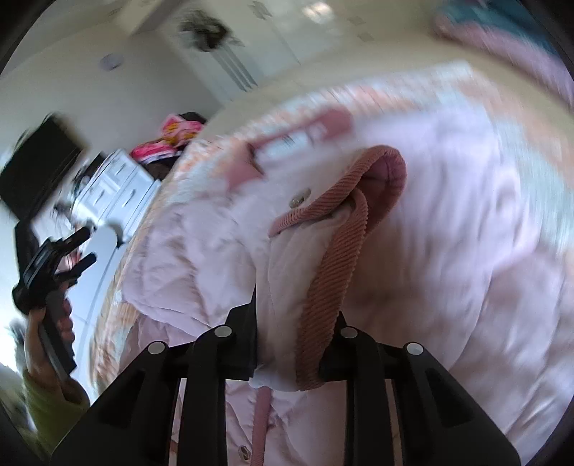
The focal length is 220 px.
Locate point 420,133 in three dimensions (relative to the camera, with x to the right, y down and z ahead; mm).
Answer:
(130, -98, 165)

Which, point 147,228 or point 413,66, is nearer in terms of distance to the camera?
point 413,66

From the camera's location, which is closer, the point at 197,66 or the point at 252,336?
the point at 252,336

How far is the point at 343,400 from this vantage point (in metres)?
0.112

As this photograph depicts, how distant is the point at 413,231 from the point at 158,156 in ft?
5.995

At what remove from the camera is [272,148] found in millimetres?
363

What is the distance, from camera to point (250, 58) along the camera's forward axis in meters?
2.147

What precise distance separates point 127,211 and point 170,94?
5.799 ft

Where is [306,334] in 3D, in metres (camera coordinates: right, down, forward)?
(0.007, 0.035, 0.071)

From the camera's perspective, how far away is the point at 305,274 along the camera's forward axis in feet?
0.266

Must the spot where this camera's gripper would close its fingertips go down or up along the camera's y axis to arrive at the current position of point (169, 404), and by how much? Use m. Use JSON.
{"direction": "down", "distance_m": 0.017}

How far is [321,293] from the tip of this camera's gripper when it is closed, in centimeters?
5.6

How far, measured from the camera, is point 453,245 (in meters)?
0.124

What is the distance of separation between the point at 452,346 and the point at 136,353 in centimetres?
37.3

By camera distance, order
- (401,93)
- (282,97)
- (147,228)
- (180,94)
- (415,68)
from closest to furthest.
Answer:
(401,93) → (415,68) → (147,228) → (282,97) → (180,94)

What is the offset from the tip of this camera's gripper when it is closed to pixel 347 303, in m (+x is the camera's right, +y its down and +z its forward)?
(0.045, 0.015, 0.027)

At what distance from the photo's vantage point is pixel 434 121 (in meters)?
0.163

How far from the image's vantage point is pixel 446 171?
0.134m

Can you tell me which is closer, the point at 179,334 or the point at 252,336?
the point at 252,336

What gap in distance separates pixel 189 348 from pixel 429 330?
0.137m

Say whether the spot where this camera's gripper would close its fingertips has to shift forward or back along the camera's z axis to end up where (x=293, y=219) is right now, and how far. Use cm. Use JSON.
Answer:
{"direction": "back", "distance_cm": 3.0}

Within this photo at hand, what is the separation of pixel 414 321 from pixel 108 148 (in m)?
2.216

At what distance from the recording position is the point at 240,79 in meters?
2.481

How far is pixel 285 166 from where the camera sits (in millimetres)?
316

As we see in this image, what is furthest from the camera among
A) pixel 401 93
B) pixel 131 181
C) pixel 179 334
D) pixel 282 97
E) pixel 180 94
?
pixel 180 94

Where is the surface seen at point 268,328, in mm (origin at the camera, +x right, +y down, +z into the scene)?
(-6, 36, 79)

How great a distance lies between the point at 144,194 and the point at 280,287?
1.667 meters
